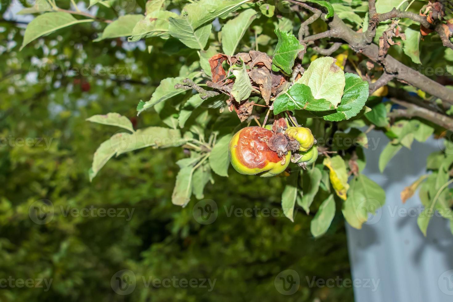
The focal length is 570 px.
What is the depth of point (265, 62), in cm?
51.3
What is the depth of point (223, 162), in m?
0.656
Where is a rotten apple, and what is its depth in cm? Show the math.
Pixel: (256, 153)
Edge pixels: (231, 138), (284, 169)
Span in the image = √((284 - 231)² + (169 - 138)²) = 61 px
Physical span ≈ 5.4 cm
Depth = focal length × physical span / span in the image = 570 × 5.4 / 61 = 50.5 cm
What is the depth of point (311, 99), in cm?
49.3
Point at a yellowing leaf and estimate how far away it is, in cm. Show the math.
Pixel: (324, 80)
Edge pixels: (312, 62), (340, 101)
Span in the image = √((340 - 312)² + (101 - 62)²) = 48 px
Physical span ≈ 4.3 cm
Depth = focal length × physical span / span in the image = 570 × 4.3 / 48 = 51.1 cm
